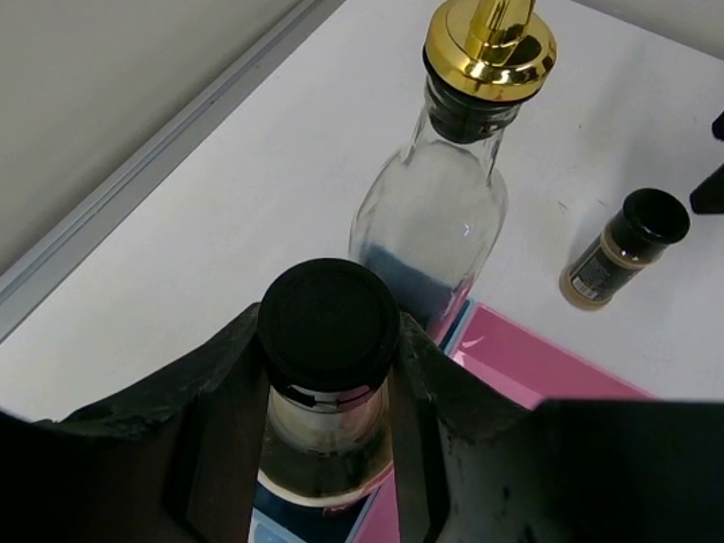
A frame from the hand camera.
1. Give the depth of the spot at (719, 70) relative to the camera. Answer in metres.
0.56 metres
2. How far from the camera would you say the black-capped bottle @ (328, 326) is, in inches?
4 inches
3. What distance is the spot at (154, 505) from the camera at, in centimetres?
6 centimetres
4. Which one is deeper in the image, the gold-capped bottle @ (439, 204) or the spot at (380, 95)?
the spot at (380, 95)
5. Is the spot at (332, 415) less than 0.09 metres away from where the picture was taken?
nope
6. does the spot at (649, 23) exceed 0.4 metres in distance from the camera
yep
